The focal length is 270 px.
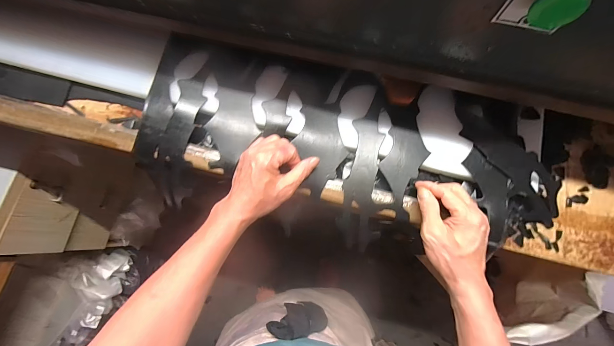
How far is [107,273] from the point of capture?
3.467ft

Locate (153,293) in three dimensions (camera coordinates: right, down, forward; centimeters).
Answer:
(-17.3, 13.5, 30.1)

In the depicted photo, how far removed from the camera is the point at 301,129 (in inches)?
15.80

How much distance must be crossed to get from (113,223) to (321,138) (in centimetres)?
101.9

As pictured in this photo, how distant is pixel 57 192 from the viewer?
2.462 feet

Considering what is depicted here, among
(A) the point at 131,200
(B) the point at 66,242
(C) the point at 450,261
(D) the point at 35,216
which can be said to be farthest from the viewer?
(A) the point at 131,200

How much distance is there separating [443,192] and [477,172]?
0.280 ft

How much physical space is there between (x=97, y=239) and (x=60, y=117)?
718 mm

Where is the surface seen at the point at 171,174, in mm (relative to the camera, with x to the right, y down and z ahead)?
(-212, 2, 421)

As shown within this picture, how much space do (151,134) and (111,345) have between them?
27.3 centimetres

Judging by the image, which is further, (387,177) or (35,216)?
(35,216)

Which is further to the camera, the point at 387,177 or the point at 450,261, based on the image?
the point at 387,177

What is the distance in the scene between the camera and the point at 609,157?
16.28 inches

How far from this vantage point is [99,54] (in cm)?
54.4

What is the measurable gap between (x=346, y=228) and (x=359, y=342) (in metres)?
0.197

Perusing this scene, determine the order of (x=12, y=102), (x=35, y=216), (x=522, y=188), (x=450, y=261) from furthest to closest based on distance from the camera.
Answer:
1. (x=35, y=216)
2. (x=12, y=102)
3. (x=522, y=188)
4. (x=450, y=261)

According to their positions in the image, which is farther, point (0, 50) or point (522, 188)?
point (0, 50)

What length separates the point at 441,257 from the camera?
1.054 ft

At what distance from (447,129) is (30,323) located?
1.448 metres

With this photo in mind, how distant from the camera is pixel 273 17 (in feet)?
1.509

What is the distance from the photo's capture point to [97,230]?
0.944m

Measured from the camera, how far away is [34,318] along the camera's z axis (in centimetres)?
95.8

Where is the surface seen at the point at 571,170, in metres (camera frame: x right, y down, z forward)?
(0.406, -0.003, 0.412)
